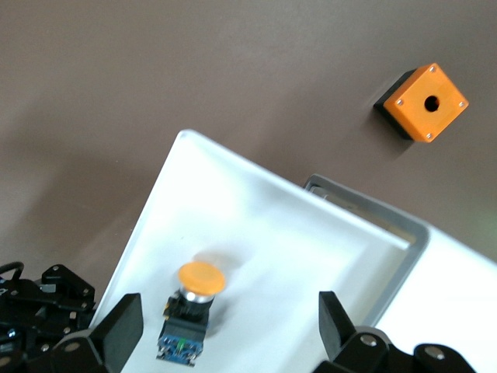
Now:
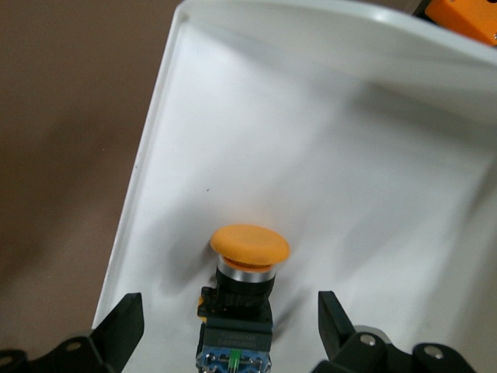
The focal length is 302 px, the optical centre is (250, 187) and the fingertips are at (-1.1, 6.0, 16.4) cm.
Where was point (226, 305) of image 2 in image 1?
[181, 312]
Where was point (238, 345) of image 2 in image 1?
[184, 336]
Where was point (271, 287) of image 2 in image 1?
[210, 305]
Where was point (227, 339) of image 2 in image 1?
[178, 332]
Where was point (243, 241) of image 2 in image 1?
[197, 276]
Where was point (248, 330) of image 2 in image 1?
[191, 328]
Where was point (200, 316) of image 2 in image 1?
[165, 315]
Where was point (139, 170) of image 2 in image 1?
[141, 222]
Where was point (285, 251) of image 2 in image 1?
[221, 286]
